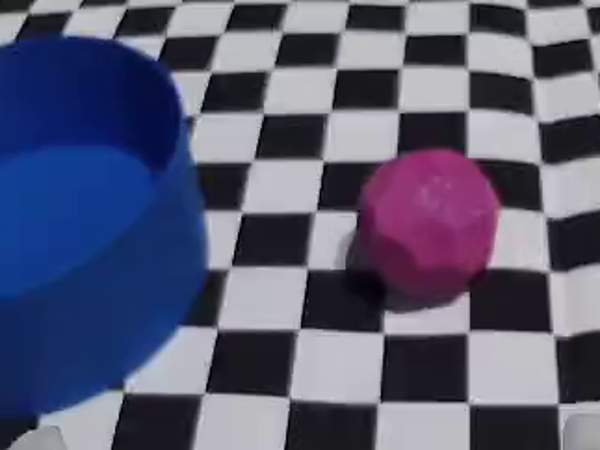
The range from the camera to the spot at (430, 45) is 31.5 cm.
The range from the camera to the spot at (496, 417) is 21.8 cm.
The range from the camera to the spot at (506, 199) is 26.4 cm.
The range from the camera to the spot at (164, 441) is 22.2 cm.
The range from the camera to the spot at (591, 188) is 26.3 cm.
